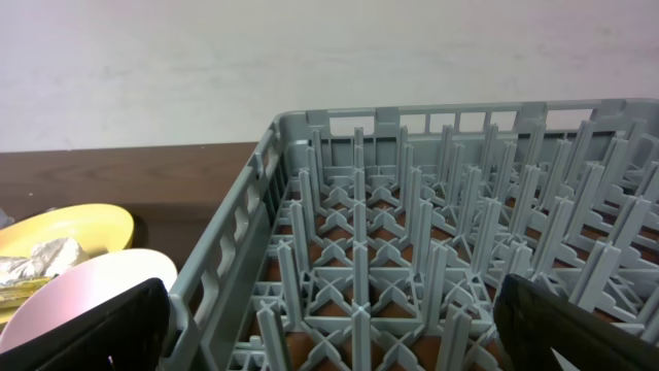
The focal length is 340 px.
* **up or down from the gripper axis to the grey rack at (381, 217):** down
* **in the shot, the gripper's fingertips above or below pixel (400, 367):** above
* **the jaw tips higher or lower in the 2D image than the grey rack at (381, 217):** lower
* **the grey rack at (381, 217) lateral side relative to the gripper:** right
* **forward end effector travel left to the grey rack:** 0.257 meters
